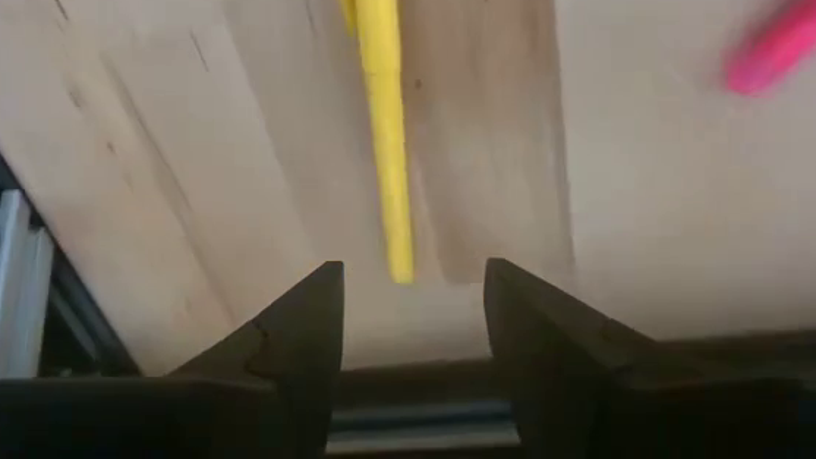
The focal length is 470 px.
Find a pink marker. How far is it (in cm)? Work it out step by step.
Pixel: (785, 37)
Endpoints: (779, 16), (811, 50)
Apparent size = √((811 − 779)² + (50 − 16)²) = 47 px
True size ≈ 1.2 cm
Distance = focal length × true size / apparent size = 470 × 1.2 / 47 = 12.0 cm
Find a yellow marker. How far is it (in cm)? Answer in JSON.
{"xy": [380, 94], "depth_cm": 13.1}
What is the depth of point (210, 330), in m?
0.208
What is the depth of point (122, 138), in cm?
16.7
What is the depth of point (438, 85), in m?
0.144
